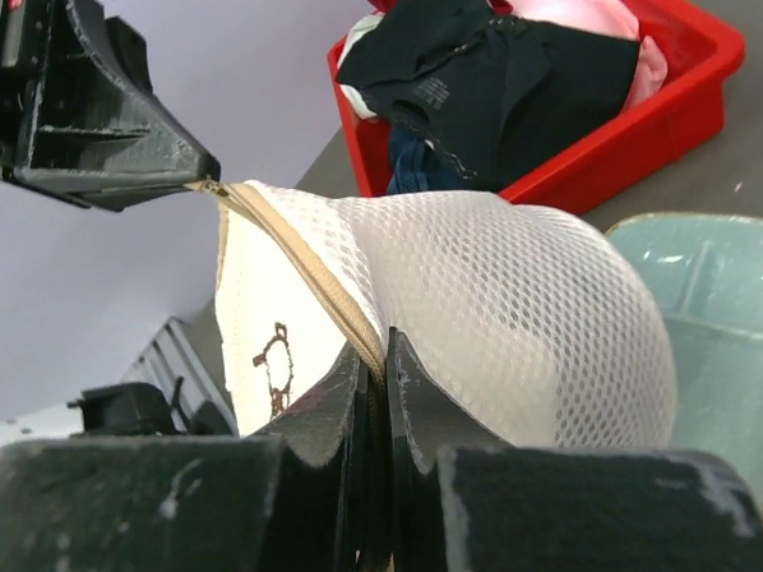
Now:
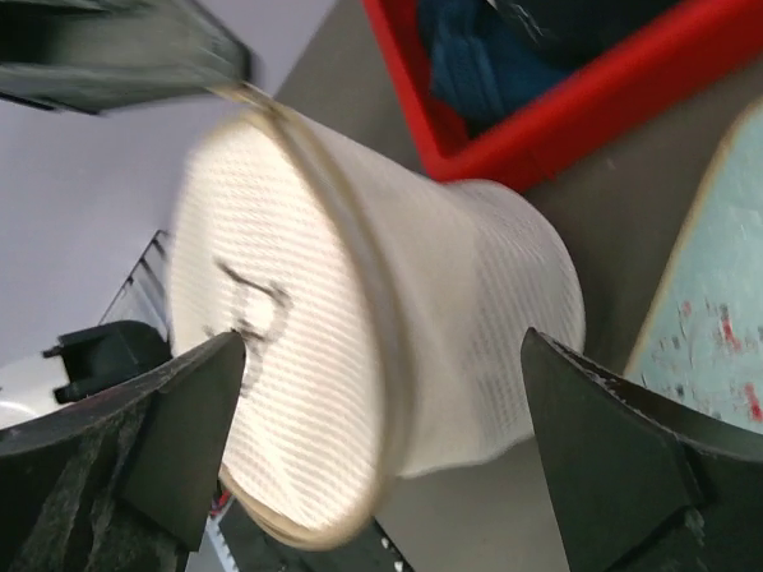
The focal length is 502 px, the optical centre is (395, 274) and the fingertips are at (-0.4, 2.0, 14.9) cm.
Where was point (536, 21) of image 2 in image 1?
[462, 164]
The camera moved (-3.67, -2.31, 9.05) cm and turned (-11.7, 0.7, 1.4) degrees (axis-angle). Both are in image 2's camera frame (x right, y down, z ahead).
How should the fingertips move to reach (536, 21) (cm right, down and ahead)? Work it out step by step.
Match in image 1: (462, 164)
Lens distortion: small
Corrected for the turn = (462, 164) rotated by (11.7, -0.7, -1.4) degrees = (456, 48)
Shift in x = 456 - 536 = -80 px
Pixels from centre = 456 - 395 = 61 px
Depth = (focal length · move right - pixels from centre · move ahead) / shift = (502 · (-3.67) - 61 · 9.05) / (-80) = (-1842.34 - 552.05) / (-80) = -2394.39 / (-80) = 29.9 cm
Right of the camera ≈ 8.5 cm
Down from the camera ≈ -15.3 cm
From the fingertips = (right, down, depth) - fingertips = (8.5, -15.3, 29.9) - (-0.4, 2.0, 14.9) = (8.9, -17.3, 15.0) cm
Between the fingers? no
